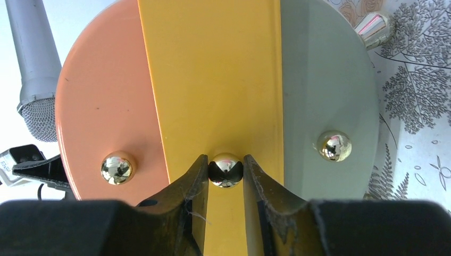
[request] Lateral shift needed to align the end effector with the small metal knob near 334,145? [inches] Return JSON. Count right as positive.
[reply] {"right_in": 2.9}
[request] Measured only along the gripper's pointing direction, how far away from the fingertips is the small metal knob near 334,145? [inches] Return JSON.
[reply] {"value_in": 0.5}
